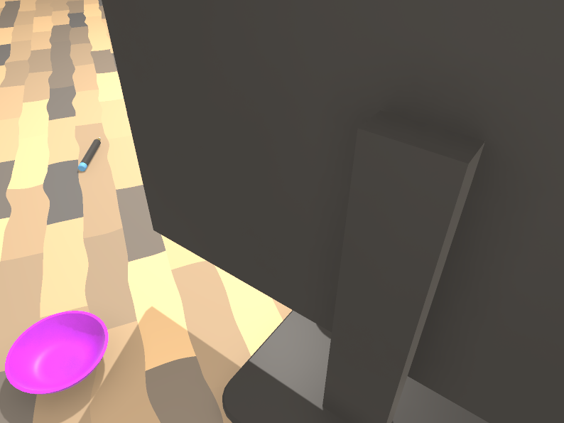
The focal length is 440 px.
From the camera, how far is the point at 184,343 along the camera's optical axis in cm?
45.0

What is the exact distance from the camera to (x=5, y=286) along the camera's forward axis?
50.6 centimetres

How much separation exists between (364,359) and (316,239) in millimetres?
91

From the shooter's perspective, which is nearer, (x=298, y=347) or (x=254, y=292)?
(x=298, y=347)

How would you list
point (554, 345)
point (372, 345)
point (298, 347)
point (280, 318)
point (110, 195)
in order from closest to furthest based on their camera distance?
point (554, 345)
point (372, 345)
point (298, 347)
point (280, 318)
point (110, 195)

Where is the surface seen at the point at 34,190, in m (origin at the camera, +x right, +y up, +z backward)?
(-0.363, 0.031, -0.653)

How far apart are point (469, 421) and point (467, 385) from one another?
0.327 feet

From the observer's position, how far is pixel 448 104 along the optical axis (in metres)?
0.21

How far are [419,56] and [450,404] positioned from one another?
1.028 feet

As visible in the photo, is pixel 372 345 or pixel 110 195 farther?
pixel 110 195

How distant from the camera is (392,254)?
249 millimetres

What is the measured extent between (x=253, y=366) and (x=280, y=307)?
8.3 centimetres

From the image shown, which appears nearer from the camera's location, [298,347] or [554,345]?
[554,345]

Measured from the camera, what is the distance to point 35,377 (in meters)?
0.41

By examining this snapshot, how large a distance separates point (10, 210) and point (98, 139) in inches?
7.51

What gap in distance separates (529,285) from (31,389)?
15.52 inches

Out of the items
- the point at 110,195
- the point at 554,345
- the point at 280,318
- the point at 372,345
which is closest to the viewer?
the point at 554,345

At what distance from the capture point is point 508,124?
0.20m

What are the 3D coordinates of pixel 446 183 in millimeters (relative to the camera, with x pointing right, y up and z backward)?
(77, 13, -207)

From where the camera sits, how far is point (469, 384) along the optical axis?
303 millimetres

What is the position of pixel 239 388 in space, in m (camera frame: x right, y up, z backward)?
(-0.038, -0.160, -0.401)

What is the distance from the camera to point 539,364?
260mm

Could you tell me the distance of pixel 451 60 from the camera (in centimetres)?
20.3
